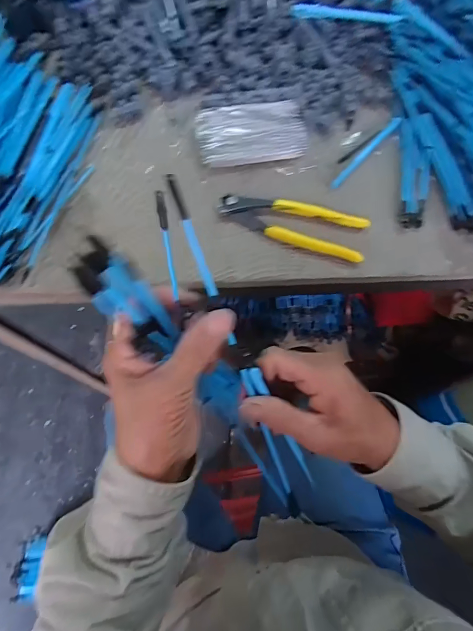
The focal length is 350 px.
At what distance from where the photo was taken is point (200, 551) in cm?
43.9

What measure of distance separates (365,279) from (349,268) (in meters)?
0.02

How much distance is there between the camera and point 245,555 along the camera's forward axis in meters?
0.39

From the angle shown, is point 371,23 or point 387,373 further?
point 387,373

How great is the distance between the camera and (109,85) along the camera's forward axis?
1.510 ft

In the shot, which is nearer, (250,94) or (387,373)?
(250,94)

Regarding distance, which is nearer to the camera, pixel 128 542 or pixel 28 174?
pixel 128 542

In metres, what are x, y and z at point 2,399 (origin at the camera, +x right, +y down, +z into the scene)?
(-0.691, 0.248, 1.048)

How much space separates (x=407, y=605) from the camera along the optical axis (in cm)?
23.1

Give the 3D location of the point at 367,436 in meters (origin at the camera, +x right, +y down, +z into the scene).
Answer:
(0.089, 0.082, 0.239)

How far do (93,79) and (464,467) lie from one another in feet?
1.89

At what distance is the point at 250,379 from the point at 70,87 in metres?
0.41

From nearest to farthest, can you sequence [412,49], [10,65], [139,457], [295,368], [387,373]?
[139,457] < [295,368] < [10,65] < [412,49] < [387,373]

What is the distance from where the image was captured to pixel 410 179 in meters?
0.41

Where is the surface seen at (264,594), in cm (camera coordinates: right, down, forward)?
(2.2, 21.1, 26.8)

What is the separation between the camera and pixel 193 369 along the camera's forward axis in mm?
210

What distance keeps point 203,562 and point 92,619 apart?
0.26m

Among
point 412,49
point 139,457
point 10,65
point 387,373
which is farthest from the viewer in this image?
point 387,373

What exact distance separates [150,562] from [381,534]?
35.5cm

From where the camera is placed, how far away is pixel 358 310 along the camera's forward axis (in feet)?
2.90

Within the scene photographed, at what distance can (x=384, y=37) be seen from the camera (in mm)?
466

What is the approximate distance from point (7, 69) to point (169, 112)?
0.18 metres

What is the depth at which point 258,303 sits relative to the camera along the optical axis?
0.82 m
